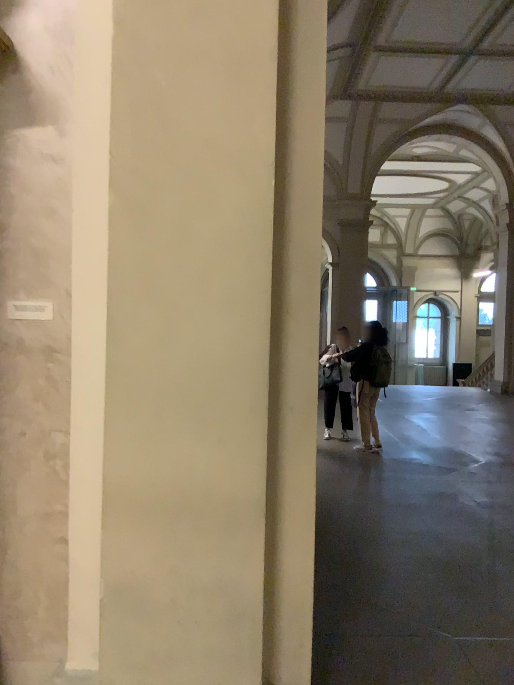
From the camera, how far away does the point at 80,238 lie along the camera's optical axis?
212 cm

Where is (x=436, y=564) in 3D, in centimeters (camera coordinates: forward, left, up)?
(377, -118, -148)

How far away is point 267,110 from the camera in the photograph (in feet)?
6.12

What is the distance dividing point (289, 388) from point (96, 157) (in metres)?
1.08

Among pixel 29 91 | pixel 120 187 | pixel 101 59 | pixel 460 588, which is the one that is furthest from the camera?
pixel 460 588

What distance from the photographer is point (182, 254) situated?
6.15ft

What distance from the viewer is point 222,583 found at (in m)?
1.91

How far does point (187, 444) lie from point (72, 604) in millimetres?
827

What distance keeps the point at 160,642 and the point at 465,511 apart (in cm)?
368

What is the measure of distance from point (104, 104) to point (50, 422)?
1.21m

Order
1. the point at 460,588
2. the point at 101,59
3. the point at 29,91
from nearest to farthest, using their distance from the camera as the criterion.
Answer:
the point at 101,59 → the point at 29,91 → the point at 460,588

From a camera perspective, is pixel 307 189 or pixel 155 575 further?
pixel 307 189

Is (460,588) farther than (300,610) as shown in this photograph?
Yes

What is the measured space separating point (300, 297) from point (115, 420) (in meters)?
0.77

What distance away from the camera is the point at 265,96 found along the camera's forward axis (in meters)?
1.86

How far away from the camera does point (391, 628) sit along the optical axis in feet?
9.65

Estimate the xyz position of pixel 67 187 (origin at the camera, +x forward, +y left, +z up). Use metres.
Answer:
(2.22, 0.75, 0.60)

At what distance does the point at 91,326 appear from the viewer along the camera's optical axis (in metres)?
2.10

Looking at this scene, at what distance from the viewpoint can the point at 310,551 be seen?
2109 mm

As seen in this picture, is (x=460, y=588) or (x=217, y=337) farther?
(x=460, y=588)

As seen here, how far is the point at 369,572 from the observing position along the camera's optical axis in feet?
11.8

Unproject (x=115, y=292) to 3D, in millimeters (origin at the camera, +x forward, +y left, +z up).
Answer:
(1848, 464, 159)

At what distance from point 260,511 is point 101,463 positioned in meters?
0.58
